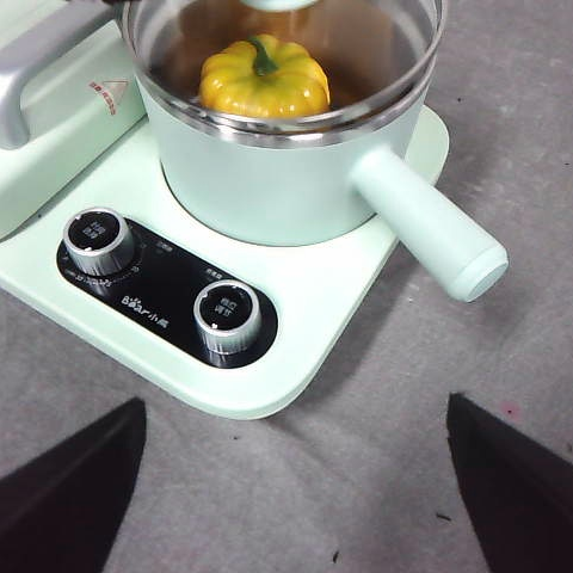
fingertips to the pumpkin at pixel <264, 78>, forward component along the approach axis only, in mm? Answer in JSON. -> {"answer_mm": 230}
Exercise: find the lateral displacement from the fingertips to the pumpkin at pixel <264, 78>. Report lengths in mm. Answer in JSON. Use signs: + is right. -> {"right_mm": -18}
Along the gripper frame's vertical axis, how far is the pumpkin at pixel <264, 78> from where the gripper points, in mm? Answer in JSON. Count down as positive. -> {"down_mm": -71}
